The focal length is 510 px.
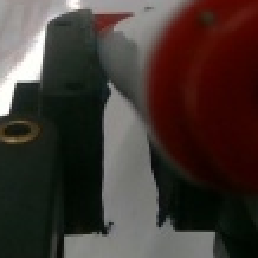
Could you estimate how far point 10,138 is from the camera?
0.075m

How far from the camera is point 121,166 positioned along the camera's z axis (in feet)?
0.515

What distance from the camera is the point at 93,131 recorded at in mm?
83

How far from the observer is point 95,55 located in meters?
0.089

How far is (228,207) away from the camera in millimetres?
83

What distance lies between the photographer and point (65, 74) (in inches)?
3.34

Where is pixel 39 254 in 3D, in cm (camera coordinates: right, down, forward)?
(-1.0, 1.3, 5.6)

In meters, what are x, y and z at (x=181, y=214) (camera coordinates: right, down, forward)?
(0.009, 0.014, 0.089)

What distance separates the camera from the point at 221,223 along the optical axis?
0.087 metres

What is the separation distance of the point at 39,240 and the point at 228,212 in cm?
3.6

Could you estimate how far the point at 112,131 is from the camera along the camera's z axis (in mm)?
162

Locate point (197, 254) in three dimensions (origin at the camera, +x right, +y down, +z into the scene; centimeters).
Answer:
(1.8, 3.4, 14.6)

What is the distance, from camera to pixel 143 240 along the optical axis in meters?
0.147
